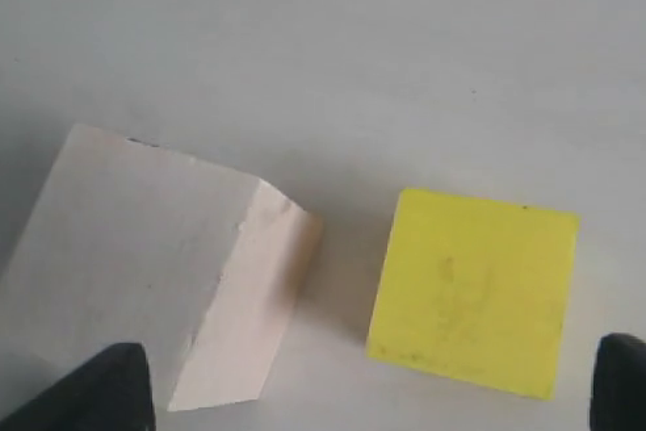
If the yellow cube near (475, 277) were nudged slightly to the left in the image, would the gap between it and the large cube near (166, 250) in the photo shrink?
A. yes B. no
A. yes
Pushing the large cube near (166, 250) from its right side in the image, would it travel toward the middle or the edge of the photo?
A. the edge B. the middle
A. the edge
Which half of the picture (left or right) would you mask so that the yellow cube near (475, 277) disappears?
A. left B. right
B. right
